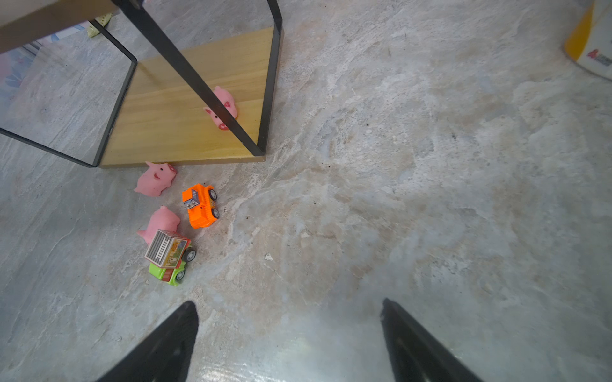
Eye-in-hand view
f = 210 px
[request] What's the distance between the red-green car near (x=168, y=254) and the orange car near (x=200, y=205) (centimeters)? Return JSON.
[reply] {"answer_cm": 5.4}
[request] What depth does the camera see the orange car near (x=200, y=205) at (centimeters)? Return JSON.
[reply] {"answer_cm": 23.5}
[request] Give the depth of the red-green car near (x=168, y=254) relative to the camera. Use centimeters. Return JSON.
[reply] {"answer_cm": 21.3}
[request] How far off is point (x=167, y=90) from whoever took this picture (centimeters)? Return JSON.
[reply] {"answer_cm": 33.7}
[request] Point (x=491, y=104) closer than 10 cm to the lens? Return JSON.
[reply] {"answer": false}
